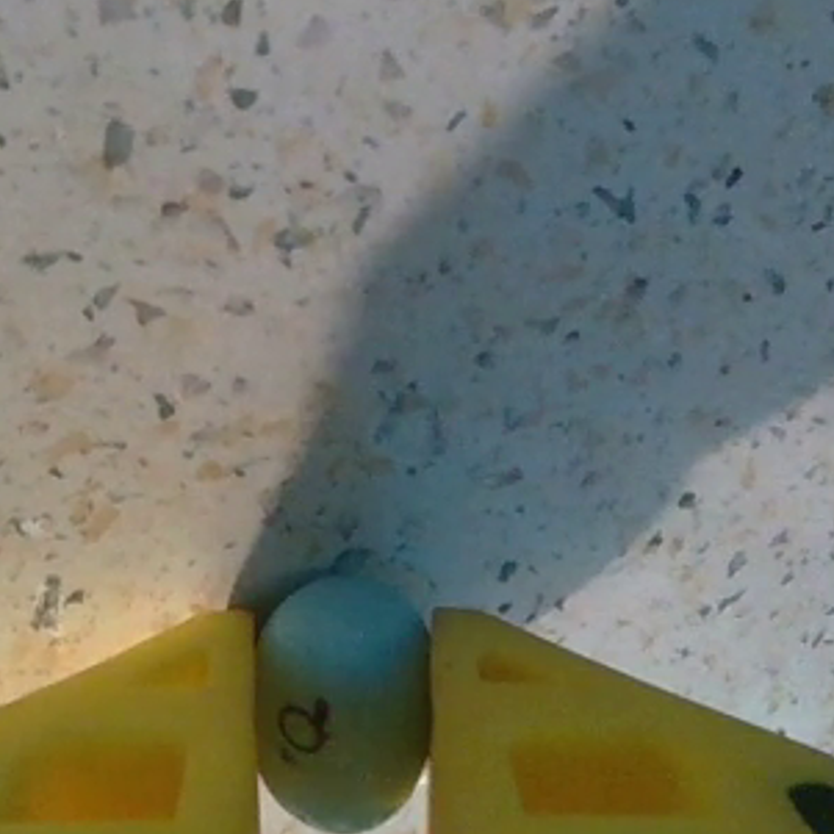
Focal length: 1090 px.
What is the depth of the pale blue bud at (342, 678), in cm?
8.4
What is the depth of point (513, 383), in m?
0.093
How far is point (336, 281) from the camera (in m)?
0.081
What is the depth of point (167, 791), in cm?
6.9
